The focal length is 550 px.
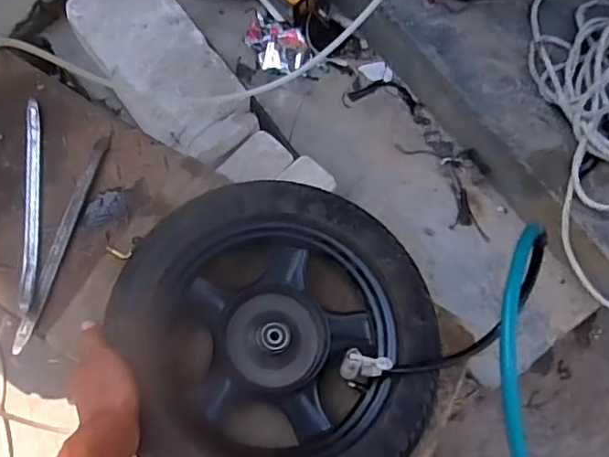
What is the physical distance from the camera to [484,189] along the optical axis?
1247mm

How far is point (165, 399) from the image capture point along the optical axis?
55.7 cm

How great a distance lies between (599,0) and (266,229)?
1.000 metres

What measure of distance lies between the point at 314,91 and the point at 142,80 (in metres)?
0.385

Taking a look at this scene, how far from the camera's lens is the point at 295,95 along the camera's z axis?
1240 millimetres

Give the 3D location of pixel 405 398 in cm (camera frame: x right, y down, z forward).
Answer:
(10.4, 17.8, 59.3)

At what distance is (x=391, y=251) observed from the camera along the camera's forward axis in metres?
0.641

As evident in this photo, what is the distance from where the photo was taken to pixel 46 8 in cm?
130.2

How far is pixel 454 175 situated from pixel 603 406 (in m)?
0.696

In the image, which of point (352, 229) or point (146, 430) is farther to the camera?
point (352, 229)

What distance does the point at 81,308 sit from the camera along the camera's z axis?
640 millimetres

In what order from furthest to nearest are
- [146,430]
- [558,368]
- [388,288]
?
[558,368], [388,288], [146,430]

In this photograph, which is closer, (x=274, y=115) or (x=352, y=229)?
(x=352, y=229)

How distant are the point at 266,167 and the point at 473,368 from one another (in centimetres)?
58.3

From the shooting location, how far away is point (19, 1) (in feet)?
4.200

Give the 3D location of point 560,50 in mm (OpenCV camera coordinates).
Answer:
(517, -363, 1185)

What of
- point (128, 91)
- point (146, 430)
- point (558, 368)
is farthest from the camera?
point (558, 368)

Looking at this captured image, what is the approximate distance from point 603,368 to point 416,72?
86.3 cm

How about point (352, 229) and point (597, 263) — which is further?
point (597, 263)

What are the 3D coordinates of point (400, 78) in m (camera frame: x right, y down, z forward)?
(0.213, -0.339, 1.272)

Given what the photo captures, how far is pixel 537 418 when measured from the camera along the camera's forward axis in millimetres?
1392

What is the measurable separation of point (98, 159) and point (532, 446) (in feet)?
4.000

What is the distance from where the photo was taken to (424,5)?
118.8 centimetres
